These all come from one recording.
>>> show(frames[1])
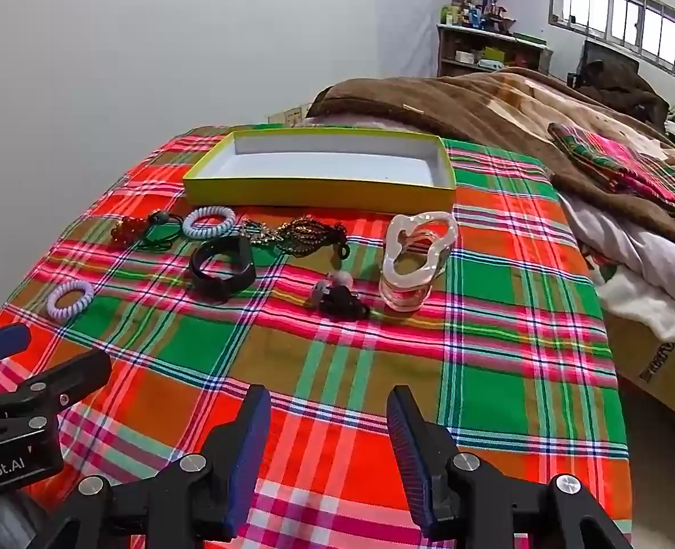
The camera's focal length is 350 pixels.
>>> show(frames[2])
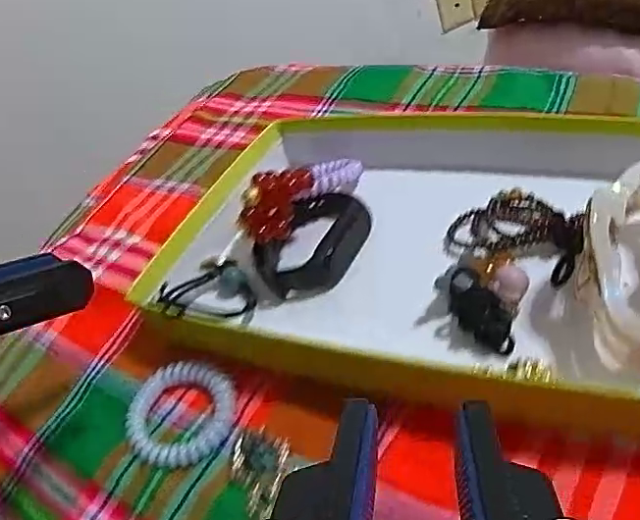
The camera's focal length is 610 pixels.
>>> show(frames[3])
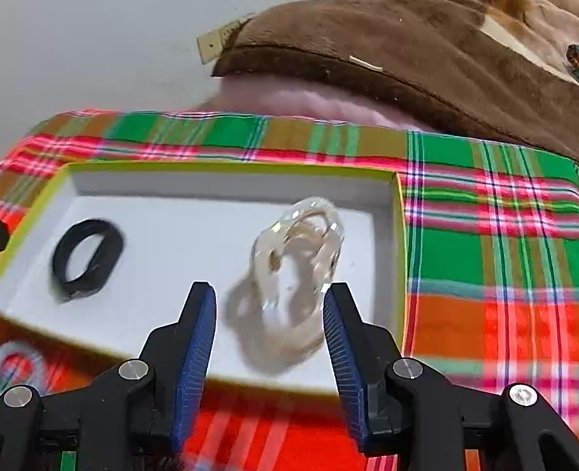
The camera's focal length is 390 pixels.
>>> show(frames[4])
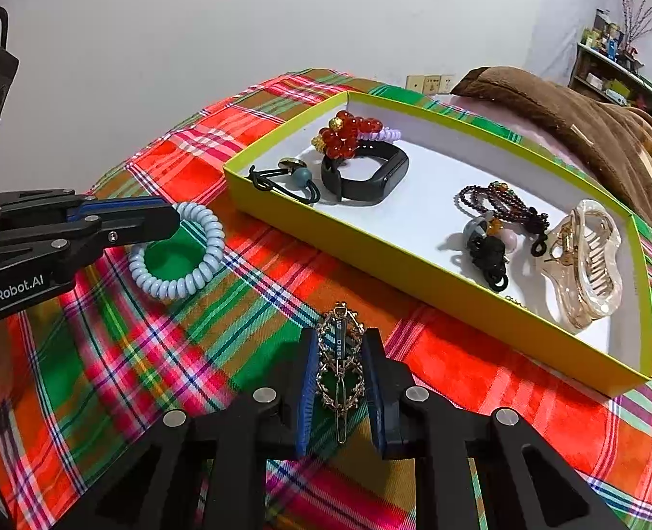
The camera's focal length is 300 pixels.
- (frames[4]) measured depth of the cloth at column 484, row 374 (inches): 5
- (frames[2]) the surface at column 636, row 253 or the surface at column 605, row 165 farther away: surface at column 605, row 165
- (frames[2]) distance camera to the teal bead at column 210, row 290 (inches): 12
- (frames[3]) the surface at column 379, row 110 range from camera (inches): 15
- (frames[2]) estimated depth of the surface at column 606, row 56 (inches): 16
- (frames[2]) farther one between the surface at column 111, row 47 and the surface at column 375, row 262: surface at column 111, row 47
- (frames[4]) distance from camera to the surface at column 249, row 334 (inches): 5
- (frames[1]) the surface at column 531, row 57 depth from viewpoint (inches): 68
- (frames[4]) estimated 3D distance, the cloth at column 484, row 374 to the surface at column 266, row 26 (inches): 36
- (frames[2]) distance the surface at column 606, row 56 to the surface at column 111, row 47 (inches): 30
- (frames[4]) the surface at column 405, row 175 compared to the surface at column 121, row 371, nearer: surface at column 121, row 371
